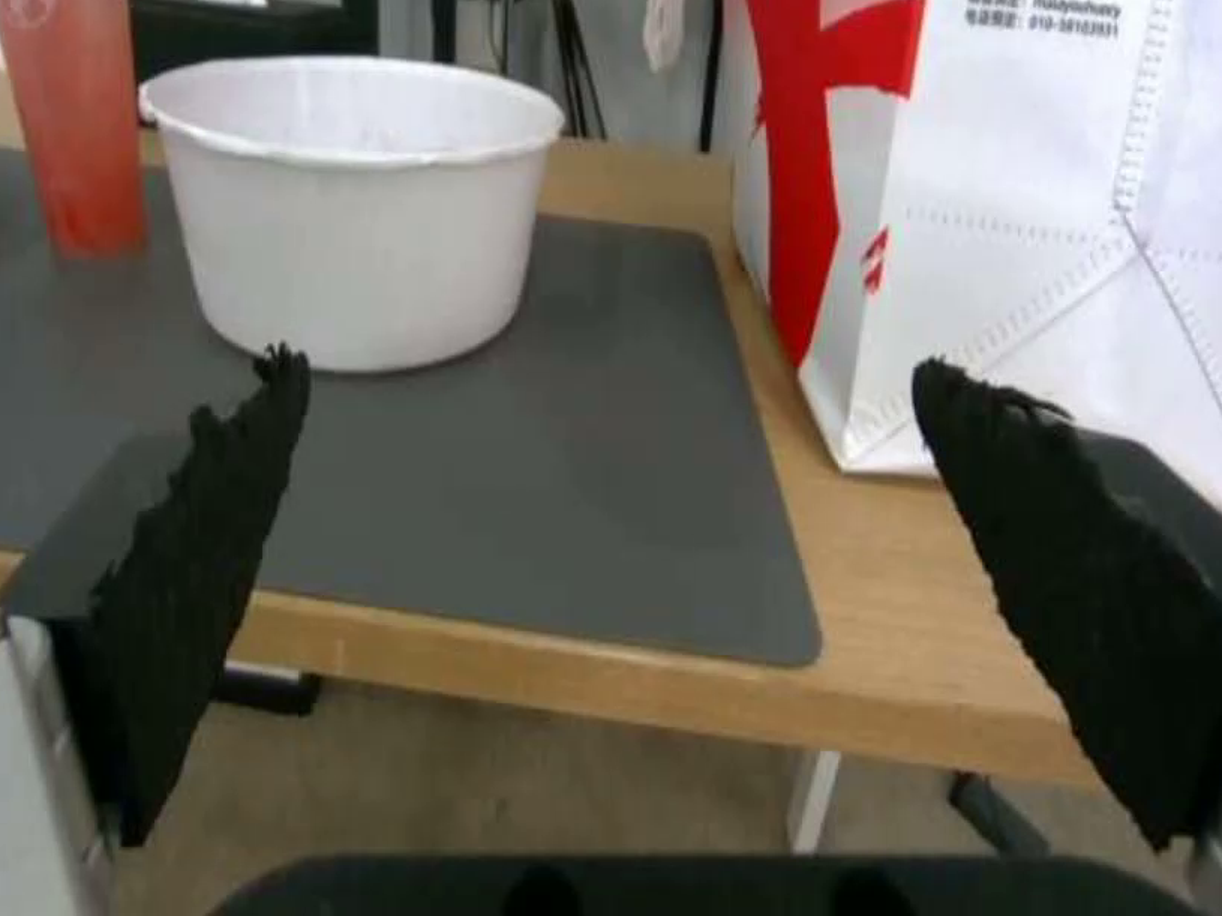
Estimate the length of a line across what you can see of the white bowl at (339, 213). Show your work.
True size ≈ 17.9 cm
Endpoints: (179, 209), (532, 219)
Size in pixels = √((532 − 179)² + (219 − 209)²) = 353 px
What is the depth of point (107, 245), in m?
0.469
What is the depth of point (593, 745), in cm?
122.4
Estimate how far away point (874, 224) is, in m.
0.318
